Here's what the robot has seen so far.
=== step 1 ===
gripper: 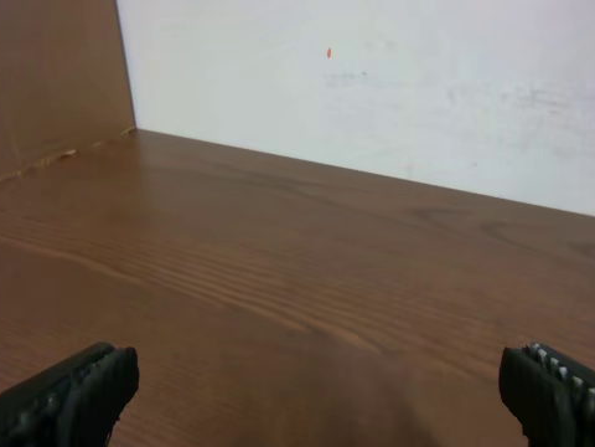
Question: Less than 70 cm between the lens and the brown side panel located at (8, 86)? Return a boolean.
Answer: True

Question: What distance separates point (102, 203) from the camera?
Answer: About 51.6 cm

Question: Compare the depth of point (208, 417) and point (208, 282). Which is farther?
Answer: Point (208, 282)

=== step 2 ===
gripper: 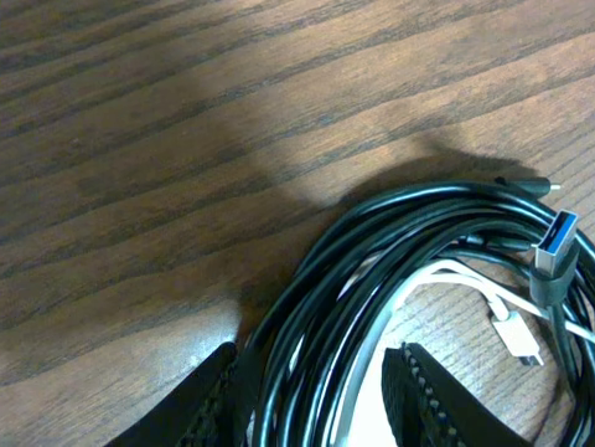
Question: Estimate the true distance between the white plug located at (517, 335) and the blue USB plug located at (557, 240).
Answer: About 4.7 cm

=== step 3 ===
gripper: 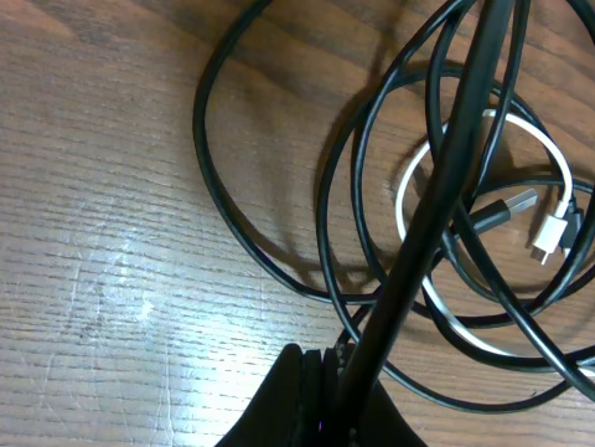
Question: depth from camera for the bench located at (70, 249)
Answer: About 16.1 cm

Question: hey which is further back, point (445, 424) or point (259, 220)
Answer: Point (445, 424)

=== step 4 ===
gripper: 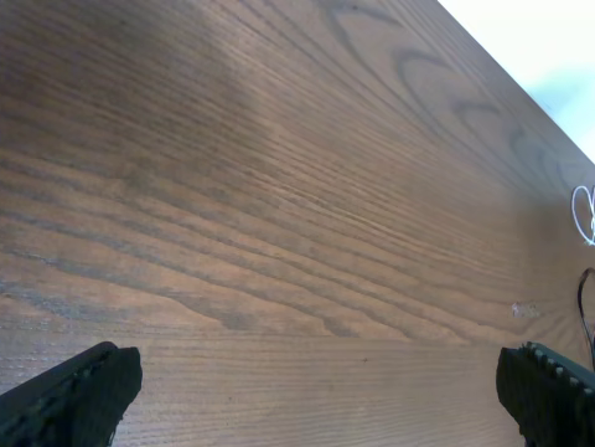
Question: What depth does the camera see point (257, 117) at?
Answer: About 26.5 cm

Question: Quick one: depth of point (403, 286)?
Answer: About 34.6 cm

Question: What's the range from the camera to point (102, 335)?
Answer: About 20.0 cm

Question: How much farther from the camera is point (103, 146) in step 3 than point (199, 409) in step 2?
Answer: 8.8 cm

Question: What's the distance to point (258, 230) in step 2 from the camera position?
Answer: About 12.3 cm

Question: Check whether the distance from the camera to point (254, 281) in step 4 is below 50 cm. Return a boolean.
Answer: True

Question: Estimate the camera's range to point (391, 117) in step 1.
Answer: About 58.7 cm

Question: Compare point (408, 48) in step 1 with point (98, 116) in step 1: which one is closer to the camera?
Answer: Point (408, 48) in step 1

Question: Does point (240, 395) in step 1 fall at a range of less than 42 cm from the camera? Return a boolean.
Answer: True

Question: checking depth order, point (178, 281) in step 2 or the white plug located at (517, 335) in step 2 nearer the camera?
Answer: Point (178, 281) in step 2

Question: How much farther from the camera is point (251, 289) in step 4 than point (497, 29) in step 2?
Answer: 11.8 cm

